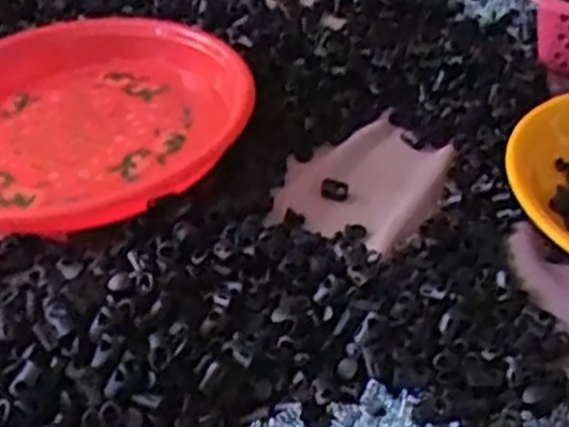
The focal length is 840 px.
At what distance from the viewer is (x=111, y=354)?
436 millimetres

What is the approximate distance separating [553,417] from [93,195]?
332mm

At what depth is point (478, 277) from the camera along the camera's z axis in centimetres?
53.4

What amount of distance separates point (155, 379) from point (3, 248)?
19.2 centimetres

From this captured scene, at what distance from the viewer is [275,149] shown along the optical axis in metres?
0.64

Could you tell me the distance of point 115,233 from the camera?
1.789 feet

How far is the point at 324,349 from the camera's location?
1.529ft

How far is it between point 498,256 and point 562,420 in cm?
13.2

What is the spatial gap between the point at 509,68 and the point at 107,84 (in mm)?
329

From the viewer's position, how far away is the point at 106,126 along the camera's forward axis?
25.92 inches

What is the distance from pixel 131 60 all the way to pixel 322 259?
27.6 cm

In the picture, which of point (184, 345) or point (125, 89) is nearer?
point (184, 345)

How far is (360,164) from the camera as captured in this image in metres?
0.64

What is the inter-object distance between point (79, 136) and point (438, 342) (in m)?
0.33

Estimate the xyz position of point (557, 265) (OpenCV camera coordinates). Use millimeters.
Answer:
(182, 34, 543)

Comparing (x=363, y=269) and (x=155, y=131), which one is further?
(x=155, y=131)

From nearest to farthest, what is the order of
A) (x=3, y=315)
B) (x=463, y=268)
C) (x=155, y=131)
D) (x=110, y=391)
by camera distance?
(x=110, y=391) → (x=3, y=315) → (x=463, y=268) → (x=155, y=131)

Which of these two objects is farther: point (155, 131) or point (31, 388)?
point (155, 131)

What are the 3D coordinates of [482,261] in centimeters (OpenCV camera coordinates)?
(13.1, 3.1, 54.6)

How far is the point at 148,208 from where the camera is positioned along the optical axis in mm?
561

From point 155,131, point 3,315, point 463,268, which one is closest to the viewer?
point 3,315

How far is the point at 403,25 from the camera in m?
0.80

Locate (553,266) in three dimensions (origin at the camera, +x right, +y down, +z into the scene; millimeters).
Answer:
(179, 35, 543)
